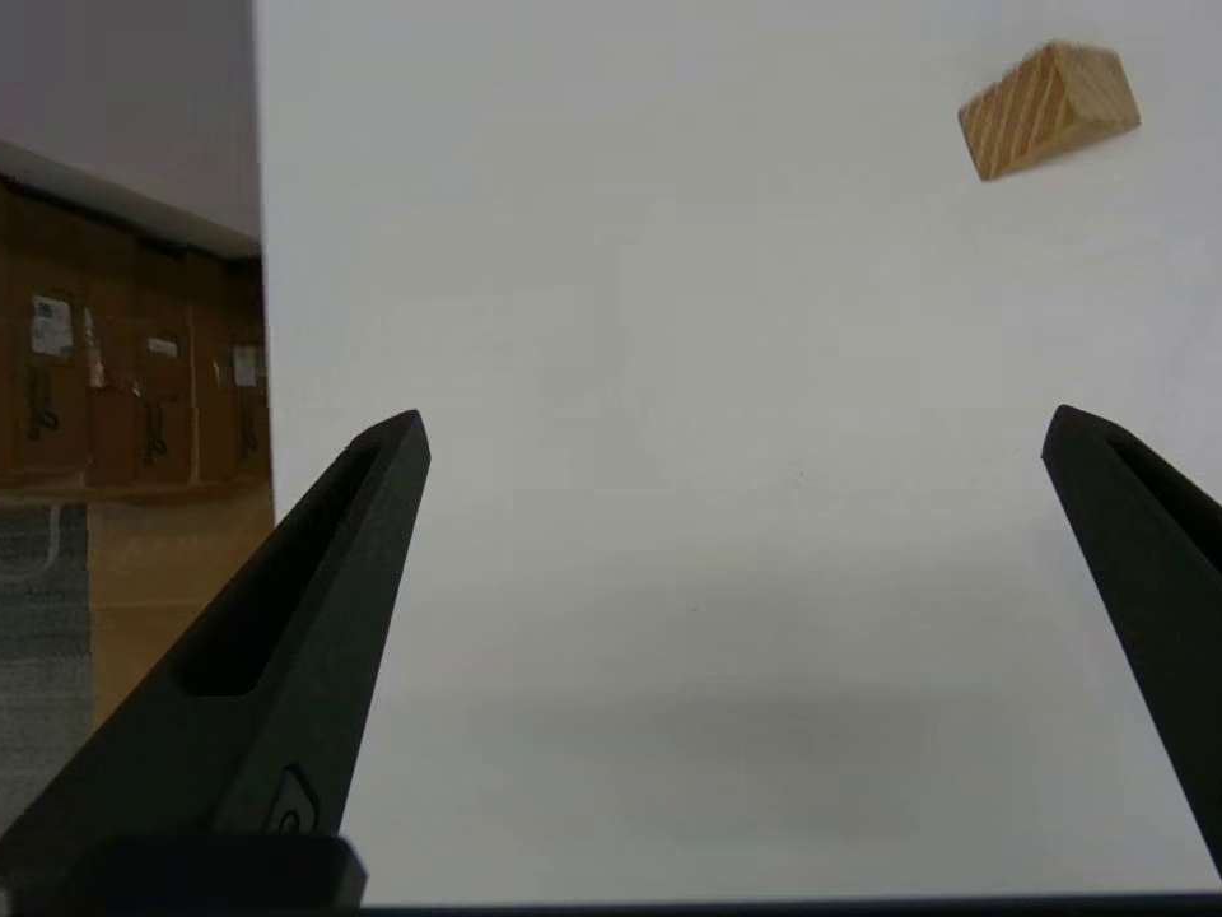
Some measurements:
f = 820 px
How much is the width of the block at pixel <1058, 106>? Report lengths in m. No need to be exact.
0.03 m
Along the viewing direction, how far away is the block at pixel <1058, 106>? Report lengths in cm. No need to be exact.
23 cm
